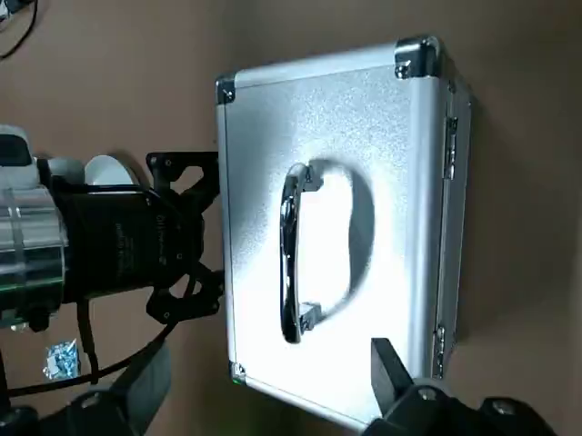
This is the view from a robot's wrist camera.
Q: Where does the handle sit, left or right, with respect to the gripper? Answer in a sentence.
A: To reach the handle, the hand has to go right.
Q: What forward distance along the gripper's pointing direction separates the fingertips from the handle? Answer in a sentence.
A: Projected onto the approach axis, the distance from the fingertips to the handle comes to 6.0 cm.
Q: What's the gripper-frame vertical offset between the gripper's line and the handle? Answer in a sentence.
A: According to the wrist camera, the handle sits relative to the claw's center line at 7.3 cm up.
